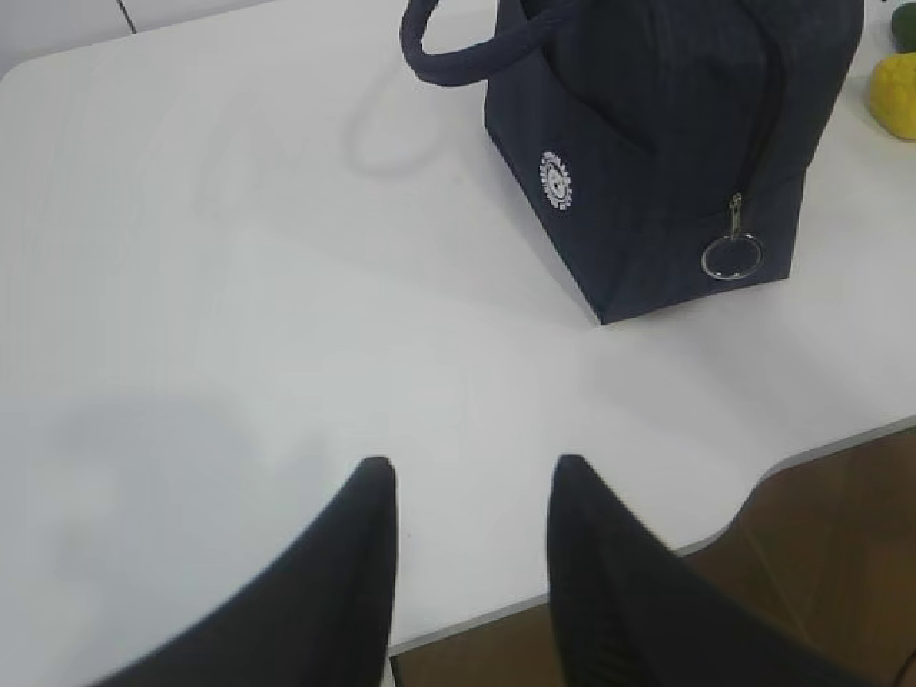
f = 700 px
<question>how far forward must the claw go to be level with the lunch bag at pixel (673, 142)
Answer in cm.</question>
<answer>22.6 centimetres</answer>
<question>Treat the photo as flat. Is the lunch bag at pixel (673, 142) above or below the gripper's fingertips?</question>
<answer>Above</answer>
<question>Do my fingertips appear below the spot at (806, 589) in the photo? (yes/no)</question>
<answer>No</answer>
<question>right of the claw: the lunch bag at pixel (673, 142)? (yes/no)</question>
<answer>Yes</answer>
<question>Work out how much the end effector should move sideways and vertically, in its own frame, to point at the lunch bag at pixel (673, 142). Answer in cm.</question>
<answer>Right 9.3 centimetres / up 3.3 centimetres</answer>
